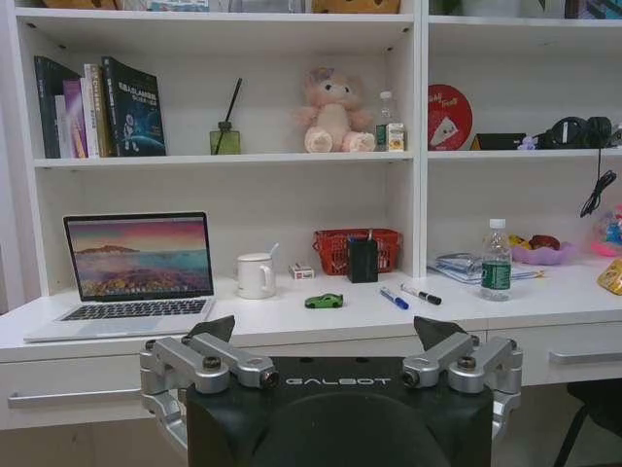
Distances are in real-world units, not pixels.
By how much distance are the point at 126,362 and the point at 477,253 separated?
1.00 m

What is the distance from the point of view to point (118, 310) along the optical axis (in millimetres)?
804

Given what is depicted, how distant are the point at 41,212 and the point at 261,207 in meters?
0.59

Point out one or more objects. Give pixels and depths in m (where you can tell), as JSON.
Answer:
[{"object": "open silver laptop", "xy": [139, 257], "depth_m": 0.840}, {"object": "yellow packet", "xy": [612, 277], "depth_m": 0.880}, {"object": "white mug", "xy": [255, 275], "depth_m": 0.886}, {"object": "clear bottle", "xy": [496, 261]}]

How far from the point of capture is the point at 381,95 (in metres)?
1.10

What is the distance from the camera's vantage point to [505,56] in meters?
1.24

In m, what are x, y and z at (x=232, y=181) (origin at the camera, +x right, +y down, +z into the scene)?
(-0.233, -0.175, 1.210)

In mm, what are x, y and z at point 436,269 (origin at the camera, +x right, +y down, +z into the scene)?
(377, 97, 1094)

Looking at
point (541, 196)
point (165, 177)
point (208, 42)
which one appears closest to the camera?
point (208, 42)

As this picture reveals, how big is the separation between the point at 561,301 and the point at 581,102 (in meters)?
0.86

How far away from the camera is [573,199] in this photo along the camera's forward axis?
133.2cm

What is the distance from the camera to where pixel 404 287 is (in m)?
0.93

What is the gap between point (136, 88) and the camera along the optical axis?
106.1 centimetres

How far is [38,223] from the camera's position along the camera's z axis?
36.10 inches

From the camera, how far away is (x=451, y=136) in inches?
46.64

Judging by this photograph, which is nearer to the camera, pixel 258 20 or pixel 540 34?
pixel 258 20

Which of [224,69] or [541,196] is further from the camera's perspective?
[541,196]

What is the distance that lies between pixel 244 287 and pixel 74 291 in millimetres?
490
